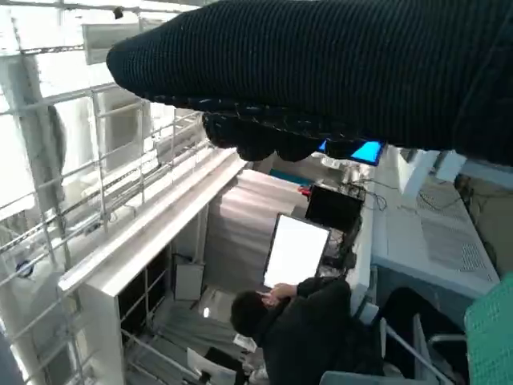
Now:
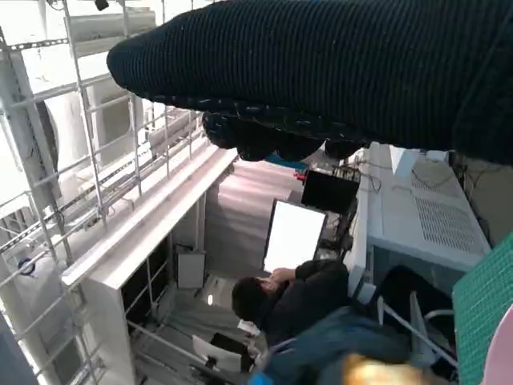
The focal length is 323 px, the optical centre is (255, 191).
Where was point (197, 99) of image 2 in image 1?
on the gripper
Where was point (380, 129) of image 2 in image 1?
on the gripper
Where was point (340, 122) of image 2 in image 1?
on the gripper
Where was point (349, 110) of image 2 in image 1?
on the gripper
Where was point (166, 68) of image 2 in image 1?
on the gripper
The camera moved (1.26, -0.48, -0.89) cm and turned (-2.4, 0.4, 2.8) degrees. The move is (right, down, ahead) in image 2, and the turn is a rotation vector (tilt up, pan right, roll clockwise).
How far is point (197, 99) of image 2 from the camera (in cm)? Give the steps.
In image 1: it moves with the camera, so can't triangulate
Estimated depth ≈ 7.2 cm
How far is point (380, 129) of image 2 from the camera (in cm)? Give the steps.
In image 1: it moves with the camera, so can't triangulate
Estimated depth ≈ 5.9 cm
